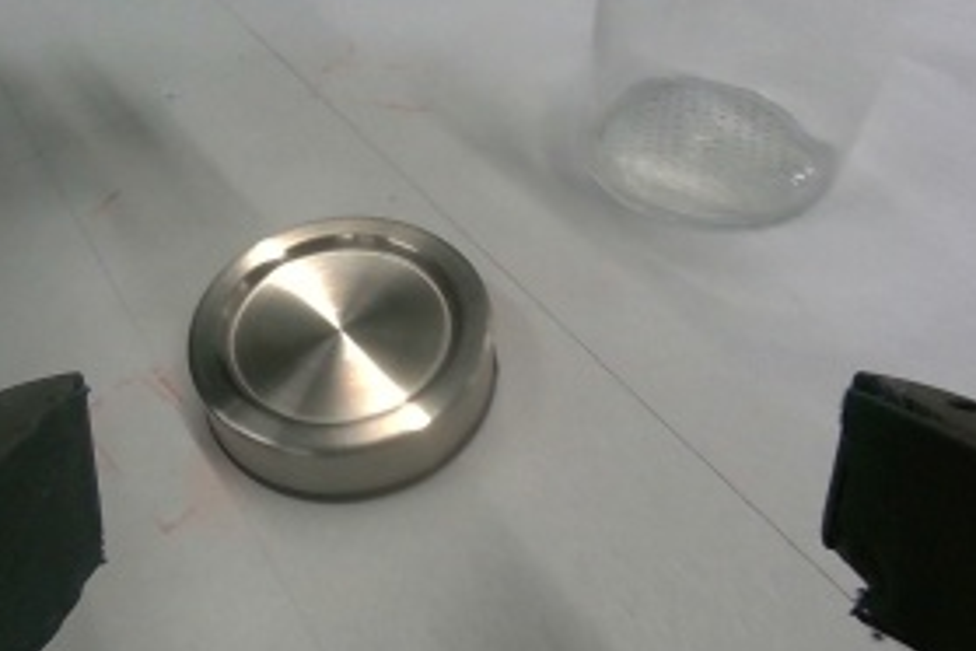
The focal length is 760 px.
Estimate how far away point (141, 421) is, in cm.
18.8
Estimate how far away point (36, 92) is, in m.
0.279
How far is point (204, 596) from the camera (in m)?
0.160
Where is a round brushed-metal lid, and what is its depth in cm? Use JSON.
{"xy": [344, 348], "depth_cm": 17.5}
